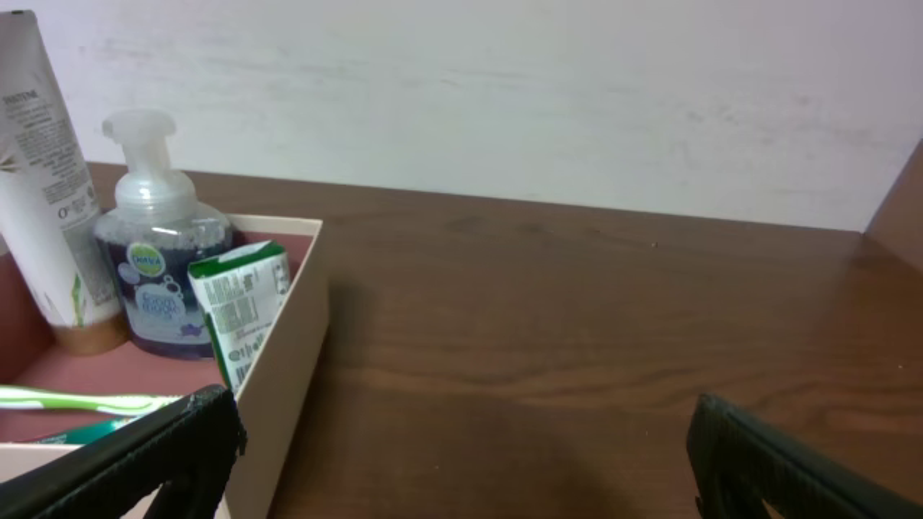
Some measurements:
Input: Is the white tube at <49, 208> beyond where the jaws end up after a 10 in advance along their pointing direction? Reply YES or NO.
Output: NO
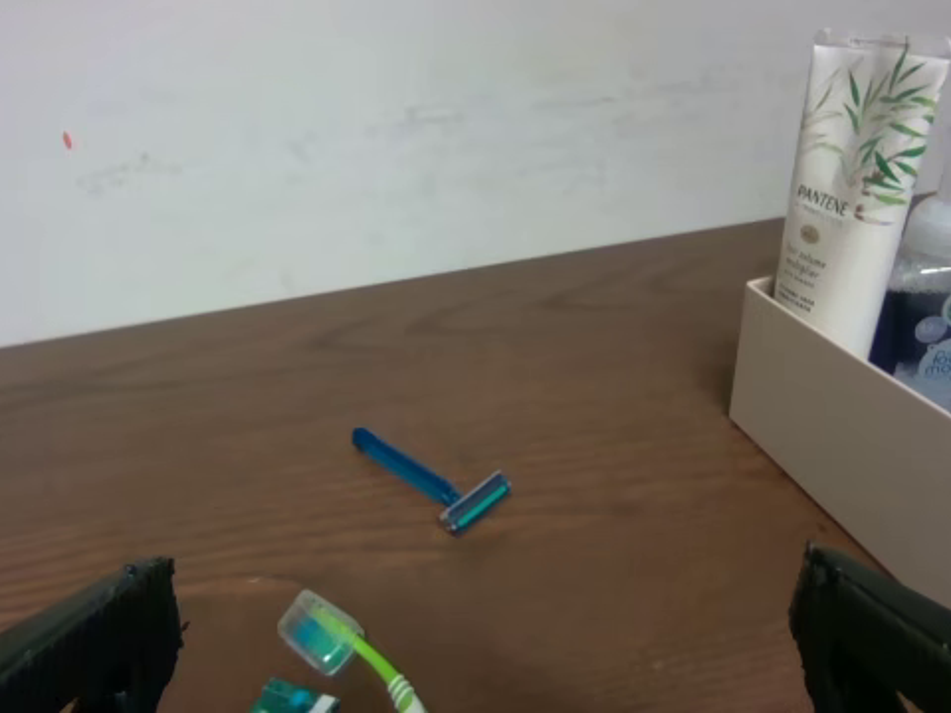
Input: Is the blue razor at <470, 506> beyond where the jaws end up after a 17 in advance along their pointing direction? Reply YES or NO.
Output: NO
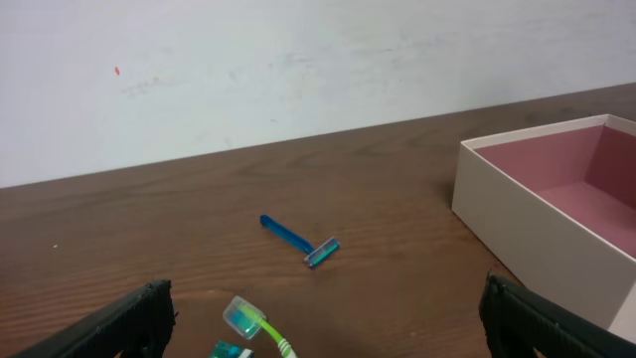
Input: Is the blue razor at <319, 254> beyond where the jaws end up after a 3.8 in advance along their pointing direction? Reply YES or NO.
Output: YES
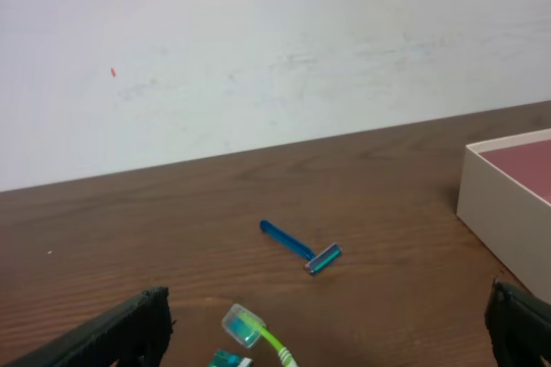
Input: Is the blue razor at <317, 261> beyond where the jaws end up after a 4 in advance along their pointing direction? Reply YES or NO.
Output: YES
